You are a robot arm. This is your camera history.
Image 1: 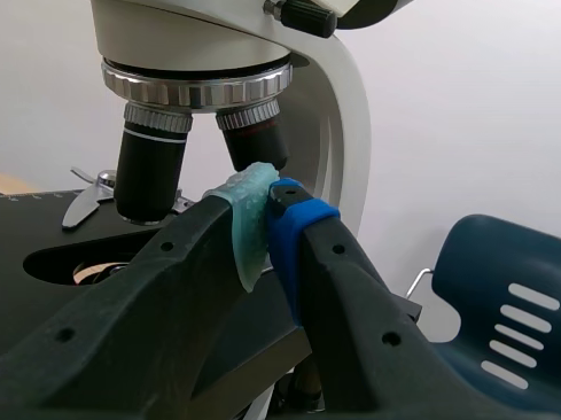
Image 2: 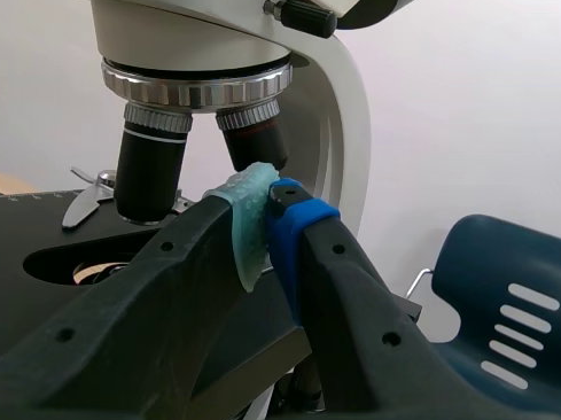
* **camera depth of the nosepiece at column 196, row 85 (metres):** 0.140
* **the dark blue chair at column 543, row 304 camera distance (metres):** 0.974
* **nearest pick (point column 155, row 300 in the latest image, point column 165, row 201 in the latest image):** point column 155, row 300 in the latest image
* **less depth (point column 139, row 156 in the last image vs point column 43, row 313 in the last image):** point column 43, row 313 in the last image
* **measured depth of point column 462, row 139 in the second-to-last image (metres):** 1.085
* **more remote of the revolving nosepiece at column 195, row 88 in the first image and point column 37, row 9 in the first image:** point column 37, row 9 in the first image
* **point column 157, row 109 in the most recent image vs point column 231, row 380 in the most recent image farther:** point column 157, row 109 in the most recent image
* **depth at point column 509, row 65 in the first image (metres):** 1.017
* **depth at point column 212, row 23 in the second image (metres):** 0.130
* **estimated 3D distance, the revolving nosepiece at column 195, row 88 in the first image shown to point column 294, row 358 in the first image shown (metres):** 0.093
